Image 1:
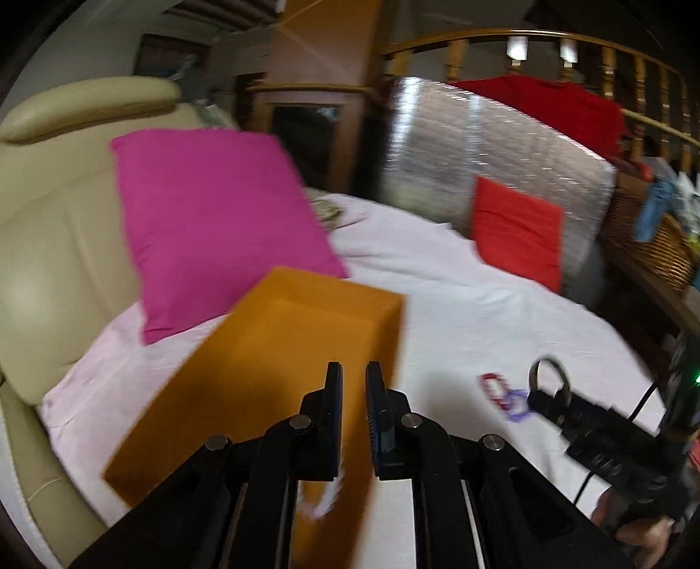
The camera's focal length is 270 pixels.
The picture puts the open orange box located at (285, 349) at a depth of 32.8cm.
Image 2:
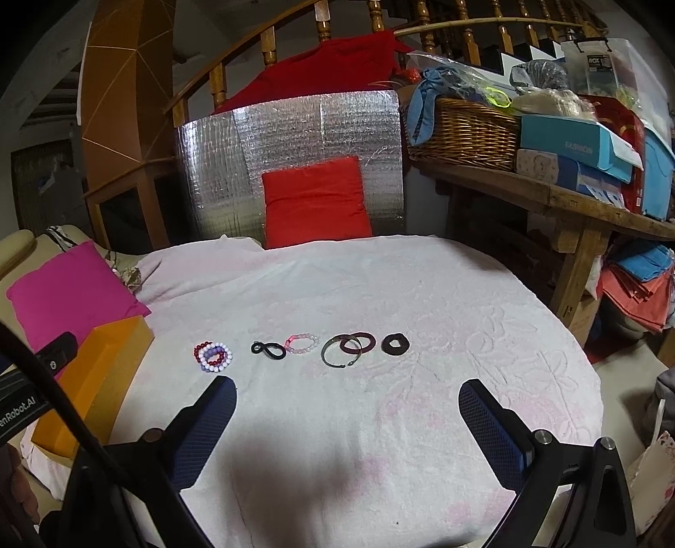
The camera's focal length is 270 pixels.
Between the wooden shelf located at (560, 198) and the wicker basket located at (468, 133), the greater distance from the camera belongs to the wicker basket.
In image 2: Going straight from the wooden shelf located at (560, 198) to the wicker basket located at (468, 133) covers 38.7cm.
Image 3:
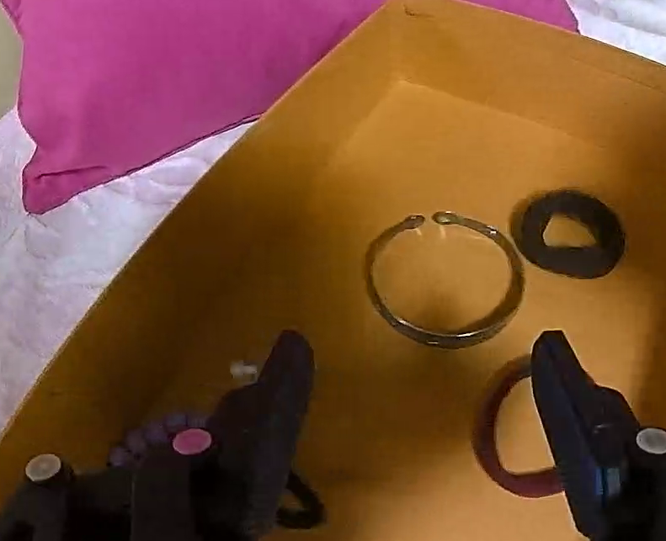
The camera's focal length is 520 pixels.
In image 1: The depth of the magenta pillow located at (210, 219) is 32.9cm.
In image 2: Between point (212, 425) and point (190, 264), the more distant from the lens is point (190, 264).
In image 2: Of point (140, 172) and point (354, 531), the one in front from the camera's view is point (354, 531).
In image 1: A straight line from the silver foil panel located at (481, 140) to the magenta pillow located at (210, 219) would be 97.6cm long.
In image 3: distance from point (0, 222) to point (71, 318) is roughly 8.2cm
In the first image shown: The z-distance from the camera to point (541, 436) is 25.4cm.
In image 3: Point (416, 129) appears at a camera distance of 25.9cm.
